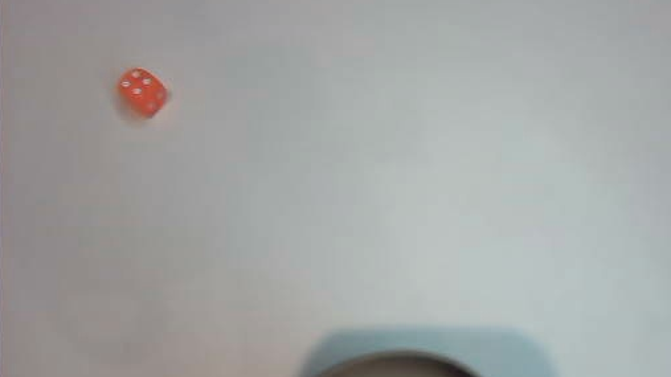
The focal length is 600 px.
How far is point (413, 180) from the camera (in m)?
0.223
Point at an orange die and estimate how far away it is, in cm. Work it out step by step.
Position in the image: (142, 89)
Edges: (128, 104), (155, 77)
Apparent size = √((155 − 128)² + (104 − 77)²) = 38 px
True size ≈ 1.3 cm
Depth = focal length × true size ÷ apparent size = 600 × 1.3 ÷ 38 = 20.5 cm
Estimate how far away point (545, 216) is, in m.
0.224
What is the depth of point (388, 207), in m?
0.219
